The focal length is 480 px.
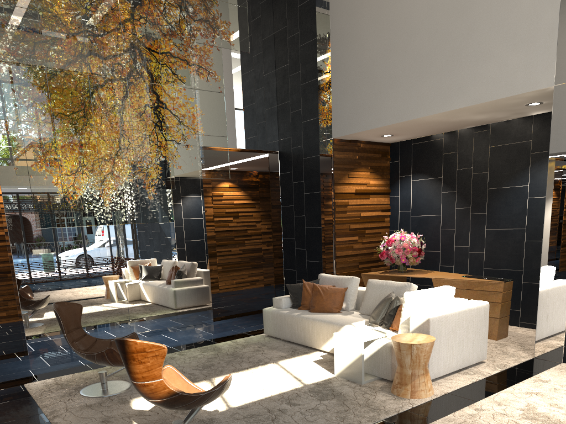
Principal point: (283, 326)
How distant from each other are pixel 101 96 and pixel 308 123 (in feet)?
10.7

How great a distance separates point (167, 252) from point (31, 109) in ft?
8.67

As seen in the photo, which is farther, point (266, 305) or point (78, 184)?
point (266, 305)

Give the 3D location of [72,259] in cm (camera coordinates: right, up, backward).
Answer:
(-289, 92, -654)

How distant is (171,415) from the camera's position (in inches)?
163

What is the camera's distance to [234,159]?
9190 mm

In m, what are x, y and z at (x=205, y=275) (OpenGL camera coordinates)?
(-1.26, 0.84, -7.80)

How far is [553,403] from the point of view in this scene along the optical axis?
13.2 ft

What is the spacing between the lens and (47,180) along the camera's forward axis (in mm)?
6214

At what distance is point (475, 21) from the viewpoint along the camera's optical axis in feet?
17.1

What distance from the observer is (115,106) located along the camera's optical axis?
18.8ft

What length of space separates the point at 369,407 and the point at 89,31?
5.19 meters

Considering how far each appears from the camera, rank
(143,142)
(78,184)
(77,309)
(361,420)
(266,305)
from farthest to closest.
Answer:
(266,305), (143,142), (78,184), (77,309), (361,420)

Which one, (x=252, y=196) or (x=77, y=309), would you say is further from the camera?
(x=252, y=196)

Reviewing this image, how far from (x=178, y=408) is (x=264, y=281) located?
8884 mm

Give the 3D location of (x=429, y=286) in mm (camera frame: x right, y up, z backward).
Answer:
(2404, 658, -7807)

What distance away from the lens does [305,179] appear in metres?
7.86

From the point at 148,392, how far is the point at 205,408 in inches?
44.0

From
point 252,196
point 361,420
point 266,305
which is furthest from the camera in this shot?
point 252,196

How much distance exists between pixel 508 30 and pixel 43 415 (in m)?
5.98

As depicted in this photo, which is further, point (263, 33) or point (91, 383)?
point (263, 33)

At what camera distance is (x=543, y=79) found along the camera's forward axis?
4.78 m

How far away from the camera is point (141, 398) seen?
4.56 meters
